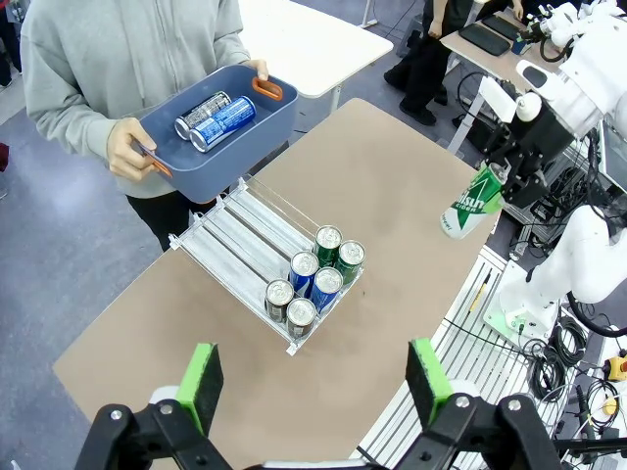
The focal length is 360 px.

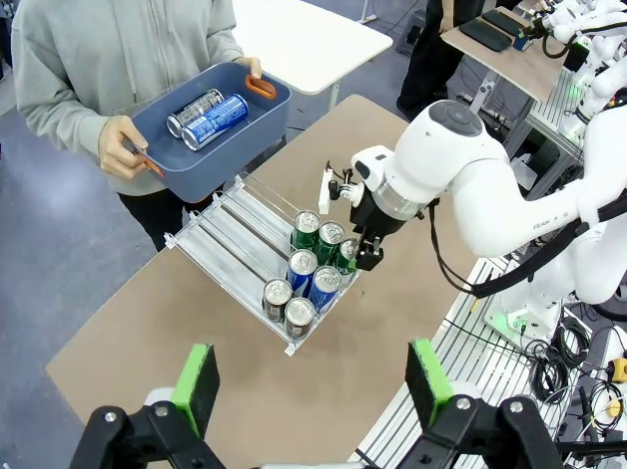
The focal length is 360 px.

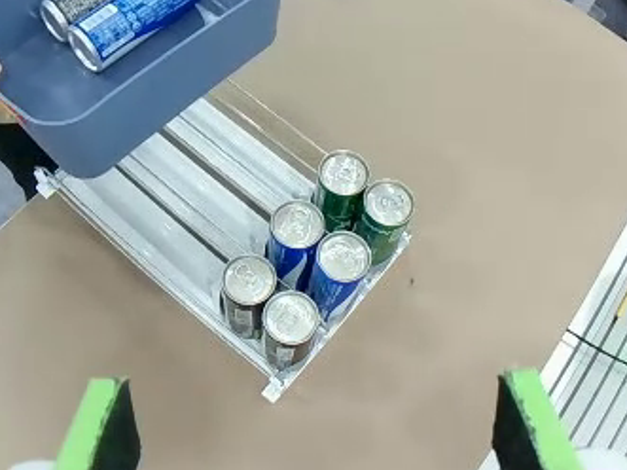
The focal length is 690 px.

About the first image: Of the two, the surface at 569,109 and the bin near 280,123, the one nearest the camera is the surface at 569,109.
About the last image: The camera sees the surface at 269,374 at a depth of 0.71 metres.
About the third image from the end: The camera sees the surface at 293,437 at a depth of 0.61 metres.
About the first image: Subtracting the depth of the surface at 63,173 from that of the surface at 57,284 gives -0.35 metres.
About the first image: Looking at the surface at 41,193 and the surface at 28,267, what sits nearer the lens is the surface at 28,267.
